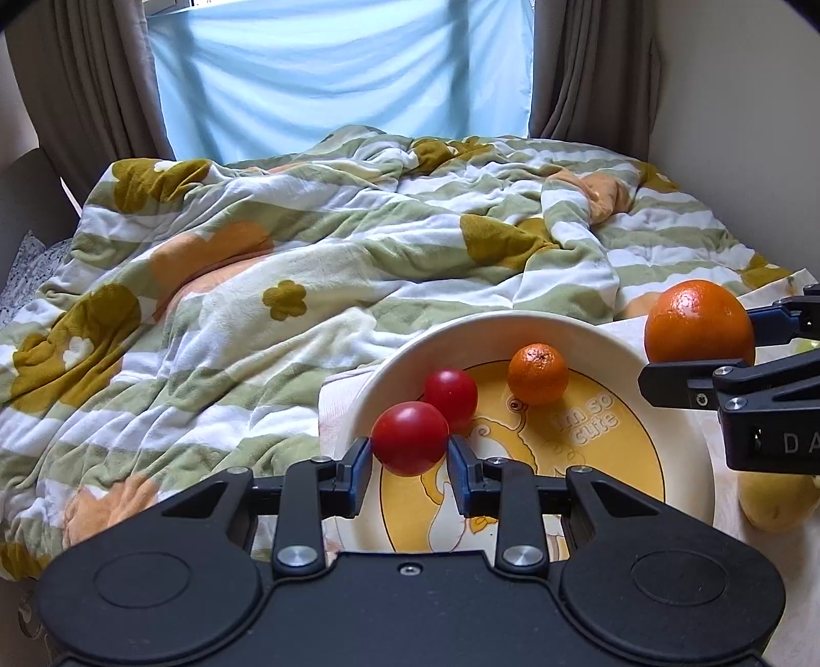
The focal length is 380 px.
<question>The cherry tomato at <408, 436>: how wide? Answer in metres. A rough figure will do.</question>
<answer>About 0.03 m</answer>
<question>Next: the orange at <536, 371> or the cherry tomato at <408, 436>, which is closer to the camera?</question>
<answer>The cherry tomato</answer>
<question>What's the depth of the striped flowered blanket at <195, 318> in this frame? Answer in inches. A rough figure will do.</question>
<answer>About 20 in</answer>
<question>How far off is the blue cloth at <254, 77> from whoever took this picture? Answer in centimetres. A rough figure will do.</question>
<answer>About 91 cm</answer>
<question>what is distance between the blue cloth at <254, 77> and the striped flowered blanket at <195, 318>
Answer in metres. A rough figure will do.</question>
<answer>About 0.95 m</answer>
